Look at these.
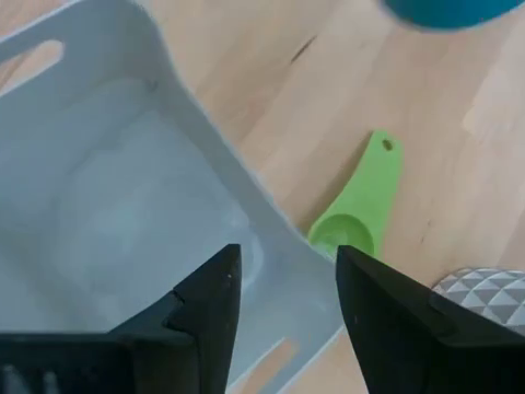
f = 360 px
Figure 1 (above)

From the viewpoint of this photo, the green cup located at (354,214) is 9.5 inches away.
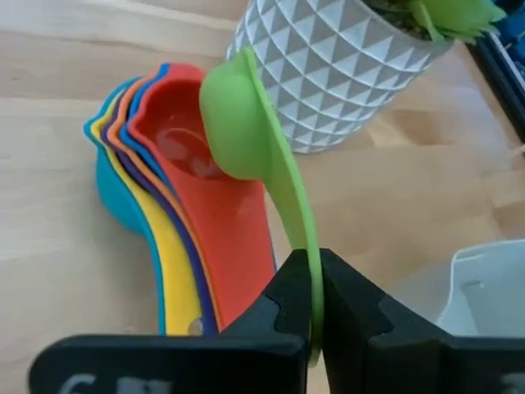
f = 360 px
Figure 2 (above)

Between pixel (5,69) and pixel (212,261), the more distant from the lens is pixel (5,69).
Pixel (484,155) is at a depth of 18.4 inches.
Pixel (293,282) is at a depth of 3.2 inches.
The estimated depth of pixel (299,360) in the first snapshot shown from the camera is 7.2 inches.
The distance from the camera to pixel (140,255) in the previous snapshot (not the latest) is 8.7 inches.
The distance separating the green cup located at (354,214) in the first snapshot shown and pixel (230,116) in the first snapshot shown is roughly 4.2 inches.
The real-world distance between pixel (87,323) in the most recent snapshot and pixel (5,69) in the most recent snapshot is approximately 6.1 inches.
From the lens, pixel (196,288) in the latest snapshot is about 6.2 inches away.
